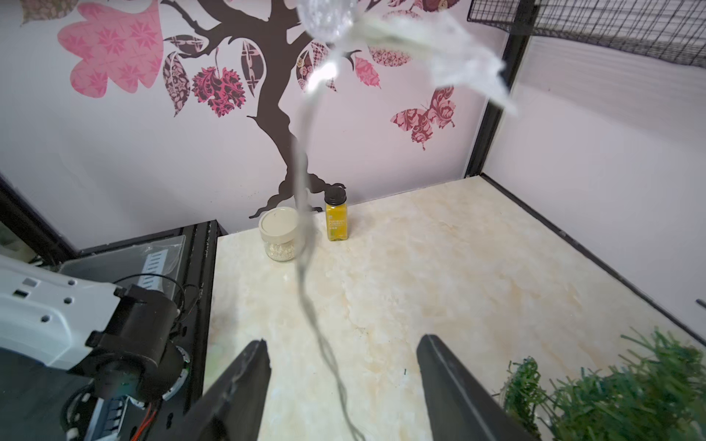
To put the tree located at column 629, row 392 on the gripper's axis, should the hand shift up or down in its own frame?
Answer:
Down.
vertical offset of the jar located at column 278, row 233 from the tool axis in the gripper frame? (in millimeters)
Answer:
Down: 154 mm.
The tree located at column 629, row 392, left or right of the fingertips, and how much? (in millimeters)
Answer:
Right: 176 mm.
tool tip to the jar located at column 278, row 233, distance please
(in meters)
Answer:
Approx. 0.393 m.
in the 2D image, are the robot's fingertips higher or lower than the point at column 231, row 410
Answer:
Higher.
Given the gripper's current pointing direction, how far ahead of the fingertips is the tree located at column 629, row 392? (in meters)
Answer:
Approx. 0.030 m.
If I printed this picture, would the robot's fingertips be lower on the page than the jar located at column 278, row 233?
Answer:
Yes.
